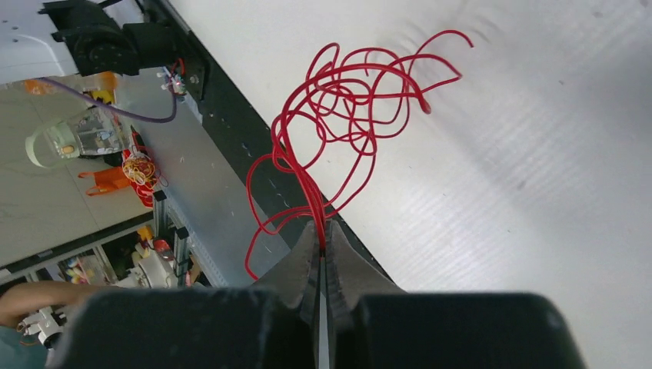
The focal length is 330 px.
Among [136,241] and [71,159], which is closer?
[71,159]

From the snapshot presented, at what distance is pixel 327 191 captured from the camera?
0.369 m

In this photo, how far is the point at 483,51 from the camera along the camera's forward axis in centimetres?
20.8

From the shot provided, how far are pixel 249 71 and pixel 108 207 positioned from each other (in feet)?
8.682

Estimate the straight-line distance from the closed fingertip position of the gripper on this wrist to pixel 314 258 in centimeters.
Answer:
5.1

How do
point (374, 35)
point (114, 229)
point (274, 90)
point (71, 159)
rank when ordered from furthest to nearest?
point (114, 229)
point (71, 159)
point (274, 90)
point (374, 35)

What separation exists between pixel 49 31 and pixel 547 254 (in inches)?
22.90

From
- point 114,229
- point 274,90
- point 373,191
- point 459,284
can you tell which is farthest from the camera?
point 114,229

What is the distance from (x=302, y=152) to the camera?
1.237 feet

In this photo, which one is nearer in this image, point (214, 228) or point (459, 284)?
point (459, 284)

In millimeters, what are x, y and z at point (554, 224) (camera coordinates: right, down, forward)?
(147, 24, 213)

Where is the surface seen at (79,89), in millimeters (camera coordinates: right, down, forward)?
(-585, -232, 777)

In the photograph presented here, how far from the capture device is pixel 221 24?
406 millimetres

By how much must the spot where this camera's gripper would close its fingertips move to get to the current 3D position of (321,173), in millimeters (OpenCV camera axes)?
(-5, -33, 216)

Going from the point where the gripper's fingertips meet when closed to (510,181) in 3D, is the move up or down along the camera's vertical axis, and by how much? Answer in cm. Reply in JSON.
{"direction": "up", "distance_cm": 2.2}

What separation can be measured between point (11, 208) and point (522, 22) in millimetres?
3080

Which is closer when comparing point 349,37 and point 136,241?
point 349,37

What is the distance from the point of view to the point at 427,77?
240 mm

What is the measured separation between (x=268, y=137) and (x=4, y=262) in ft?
8.827

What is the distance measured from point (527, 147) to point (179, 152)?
629 mm

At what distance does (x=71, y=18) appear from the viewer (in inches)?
16.83

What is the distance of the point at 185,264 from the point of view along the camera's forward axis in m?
0.948

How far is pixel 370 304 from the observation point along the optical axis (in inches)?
1.26

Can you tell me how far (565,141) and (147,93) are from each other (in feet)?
2.395

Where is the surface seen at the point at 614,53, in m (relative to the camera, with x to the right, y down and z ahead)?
(0.145, -0.068, 0.166)

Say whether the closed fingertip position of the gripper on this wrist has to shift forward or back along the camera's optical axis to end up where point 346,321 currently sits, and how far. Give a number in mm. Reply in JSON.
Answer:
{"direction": "back", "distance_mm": 106}

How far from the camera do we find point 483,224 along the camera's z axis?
0.248m
